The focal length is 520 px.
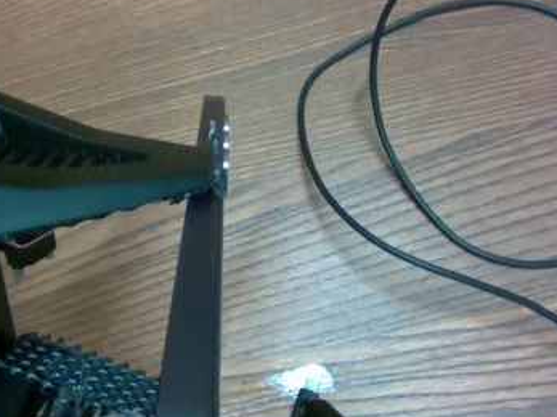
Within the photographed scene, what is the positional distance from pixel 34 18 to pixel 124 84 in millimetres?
116

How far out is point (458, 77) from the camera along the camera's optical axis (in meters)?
0.396

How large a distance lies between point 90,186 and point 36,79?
0.367m

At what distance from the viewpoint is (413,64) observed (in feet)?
1.317

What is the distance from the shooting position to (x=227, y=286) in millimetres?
345

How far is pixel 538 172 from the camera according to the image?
36.7 cm

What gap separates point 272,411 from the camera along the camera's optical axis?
0.316 meters

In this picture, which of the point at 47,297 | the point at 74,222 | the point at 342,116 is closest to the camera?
the point at 74,222

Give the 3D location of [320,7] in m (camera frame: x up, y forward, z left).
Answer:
(0.158, 0.425, -0.031)

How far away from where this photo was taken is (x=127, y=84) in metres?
0.407

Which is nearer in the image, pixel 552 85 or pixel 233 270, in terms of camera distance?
pixel 233 270

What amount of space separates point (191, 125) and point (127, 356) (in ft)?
0.572

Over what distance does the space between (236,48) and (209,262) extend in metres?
0.351

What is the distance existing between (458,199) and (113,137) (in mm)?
287

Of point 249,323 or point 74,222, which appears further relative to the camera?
point 249,323

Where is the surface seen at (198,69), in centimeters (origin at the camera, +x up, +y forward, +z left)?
(10.8, 40.8, 6.4)

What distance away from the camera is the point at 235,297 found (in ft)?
1.122

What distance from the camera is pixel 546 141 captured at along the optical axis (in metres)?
0.375

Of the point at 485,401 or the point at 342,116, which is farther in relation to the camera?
the point at 342,116

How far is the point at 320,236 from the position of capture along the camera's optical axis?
356 mm

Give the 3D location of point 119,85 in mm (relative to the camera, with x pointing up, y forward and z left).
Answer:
(98, 407, 127)

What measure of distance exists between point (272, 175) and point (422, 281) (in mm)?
122

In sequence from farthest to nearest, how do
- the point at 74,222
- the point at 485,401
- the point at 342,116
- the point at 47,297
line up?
1. the point at 342,116
2. the point at 47,297
3. the point at 485,401
4. the point at 74,222
